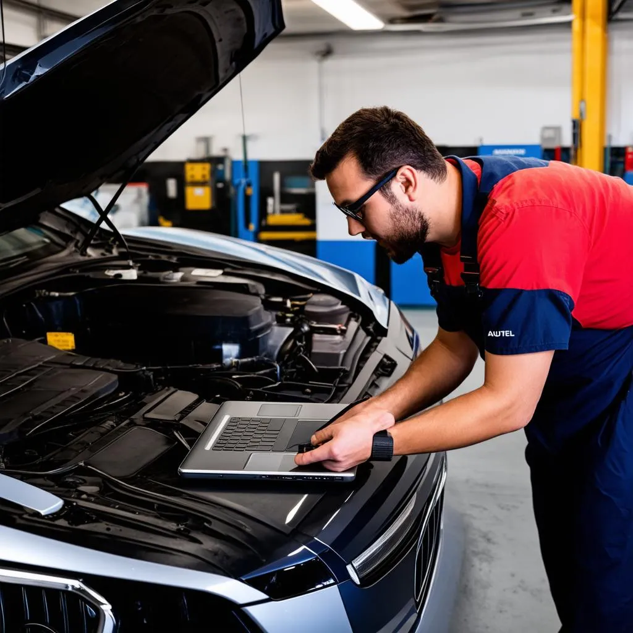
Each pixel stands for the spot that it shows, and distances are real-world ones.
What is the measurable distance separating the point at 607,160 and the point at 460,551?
5252 mm

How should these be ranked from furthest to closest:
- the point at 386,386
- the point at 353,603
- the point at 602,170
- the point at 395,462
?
the point at 602,170 → the point at 386,386 → the point at 395,462 → the point at 353,603

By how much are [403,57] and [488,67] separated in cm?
82

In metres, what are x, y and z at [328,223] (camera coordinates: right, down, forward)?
(0.11, -0.84, 6.45)

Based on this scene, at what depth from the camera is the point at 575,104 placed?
6.09m

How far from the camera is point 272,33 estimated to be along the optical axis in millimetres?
1868

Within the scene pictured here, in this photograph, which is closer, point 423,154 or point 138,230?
point 423,154

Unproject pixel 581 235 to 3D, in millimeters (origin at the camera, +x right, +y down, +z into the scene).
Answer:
(459, -141, 1243)

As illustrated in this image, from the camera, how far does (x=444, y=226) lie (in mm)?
1341

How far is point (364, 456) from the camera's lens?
1.29 metres

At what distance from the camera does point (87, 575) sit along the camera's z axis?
111 cm

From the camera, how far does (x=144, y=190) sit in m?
6.72

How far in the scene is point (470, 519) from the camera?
252cm

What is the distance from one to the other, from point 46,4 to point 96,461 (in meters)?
1.95

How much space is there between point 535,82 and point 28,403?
6.33 meters

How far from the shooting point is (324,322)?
7.52ft

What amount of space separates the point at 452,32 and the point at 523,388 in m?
6.35

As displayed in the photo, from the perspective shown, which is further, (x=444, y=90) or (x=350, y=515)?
(x=444, y=90)

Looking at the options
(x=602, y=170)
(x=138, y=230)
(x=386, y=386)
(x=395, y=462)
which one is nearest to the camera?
(x=395, y=462)

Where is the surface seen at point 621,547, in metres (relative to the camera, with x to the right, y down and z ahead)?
(0.60, 0.45, 1.41)

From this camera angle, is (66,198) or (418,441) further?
(66,198)

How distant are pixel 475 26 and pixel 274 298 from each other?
4836mm

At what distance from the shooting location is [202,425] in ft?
5.14
